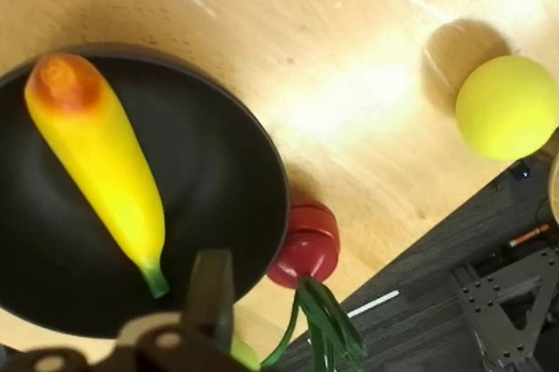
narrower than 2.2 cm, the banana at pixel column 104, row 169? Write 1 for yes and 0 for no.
0
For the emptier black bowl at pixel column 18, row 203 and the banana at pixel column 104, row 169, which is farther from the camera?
The emptier black bowl
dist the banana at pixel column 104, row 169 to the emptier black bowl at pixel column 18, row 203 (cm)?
9 cm
